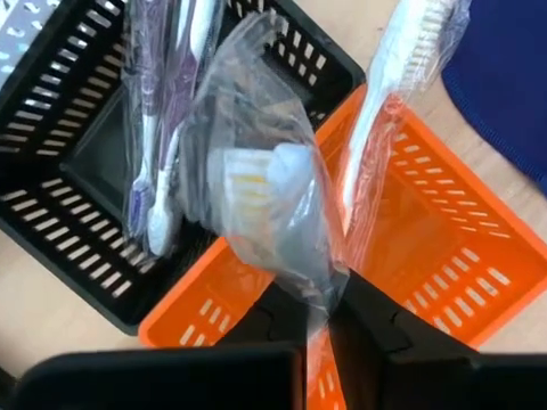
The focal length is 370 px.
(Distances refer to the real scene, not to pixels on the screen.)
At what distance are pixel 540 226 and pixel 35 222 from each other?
26.0 cm

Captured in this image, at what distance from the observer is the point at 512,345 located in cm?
21.1

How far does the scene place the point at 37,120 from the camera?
17.6 centimetres

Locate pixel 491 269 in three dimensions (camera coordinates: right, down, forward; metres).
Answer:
(0.103, 0.030, 0.170)

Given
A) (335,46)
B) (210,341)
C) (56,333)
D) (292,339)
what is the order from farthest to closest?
(56,333) > (210,341) > (335,46) > (292,339)

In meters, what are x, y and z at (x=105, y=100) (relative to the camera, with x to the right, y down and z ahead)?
(-0.091, -0.056, 0.201)

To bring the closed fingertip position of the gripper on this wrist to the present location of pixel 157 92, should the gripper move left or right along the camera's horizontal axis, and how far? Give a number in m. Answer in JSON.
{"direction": "left", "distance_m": 0.062}

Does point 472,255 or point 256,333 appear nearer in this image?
point 256,333

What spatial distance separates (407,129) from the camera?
0.467 feet

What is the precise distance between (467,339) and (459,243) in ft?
0.191

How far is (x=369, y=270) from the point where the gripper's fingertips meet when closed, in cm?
10.9

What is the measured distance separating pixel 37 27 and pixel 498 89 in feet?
0.694

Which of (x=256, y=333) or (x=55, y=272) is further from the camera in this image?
(x=55, y=272)

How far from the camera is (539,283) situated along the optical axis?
0.147 m

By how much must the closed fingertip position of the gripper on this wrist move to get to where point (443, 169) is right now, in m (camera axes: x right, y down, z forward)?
(0.056, -0.035, 0.039)

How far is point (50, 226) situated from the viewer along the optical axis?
0.593 ft

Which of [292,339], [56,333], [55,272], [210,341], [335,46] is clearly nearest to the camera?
[292,339]

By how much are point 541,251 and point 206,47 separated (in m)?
0.156

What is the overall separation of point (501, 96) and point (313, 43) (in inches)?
4.25

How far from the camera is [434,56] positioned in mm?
116

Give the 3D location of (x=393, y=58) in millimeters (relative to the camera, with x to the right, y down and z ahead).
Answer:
(38, -46, 116)

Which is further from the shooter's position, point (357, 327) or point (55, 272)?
point (55, 272)

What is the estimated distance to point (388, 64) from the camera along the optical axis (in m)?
0.117

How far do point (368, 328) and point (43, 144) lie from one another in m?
0.191

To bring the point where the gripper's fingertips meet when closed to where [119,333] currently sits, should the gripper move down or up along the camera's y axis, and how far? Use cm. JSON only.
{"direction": "down", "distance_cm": 6.1}

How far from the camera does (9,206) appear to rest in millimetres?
173

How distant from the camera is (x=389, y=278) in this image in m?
0.208
